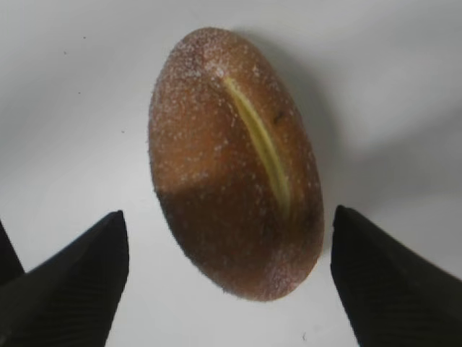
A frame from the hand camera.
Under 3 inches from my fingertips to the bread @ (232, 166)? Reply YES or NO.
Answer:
YES.
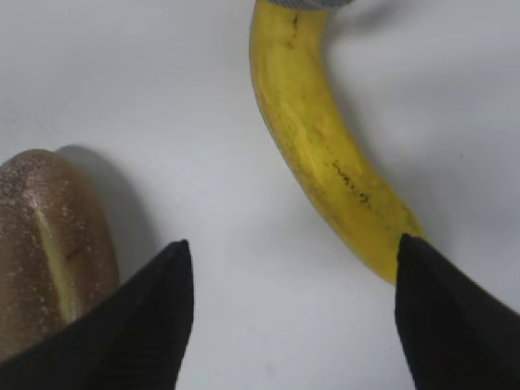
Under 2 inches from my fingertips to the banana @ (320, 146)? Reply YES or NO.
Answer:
NO.
